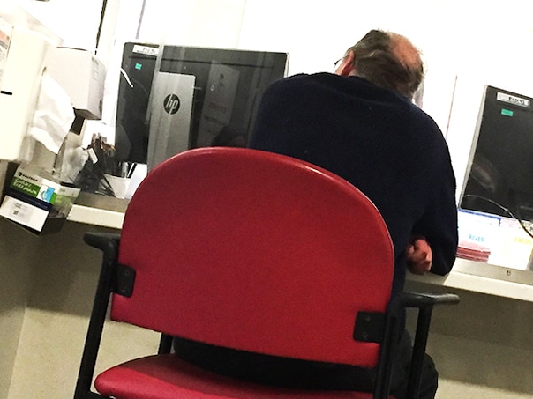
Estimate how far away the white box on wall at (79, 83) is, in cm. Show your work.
Edges: (84, 49), (85, 118)
True size: about 18.3 cm
Size in pixels = sqrt((85 - 84)^2 + (118 - 49)^2) = 69 px
Focal length: about 650 px
Distance = focal length * true size / size in pixels = 650 * 18.3 / 69 = 172.4 cm
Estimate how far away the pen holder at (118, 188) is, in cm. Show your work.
Edges: (105, 176), (129, 180)
True size: about 7.5 cm
Size in pixels = sqrt((129 - 105)^2 + (180 - 176)^2) = 24 px
Distance = focal length * true size / size in pixels = 650 * 7.5 / 24 = 203.1 cm
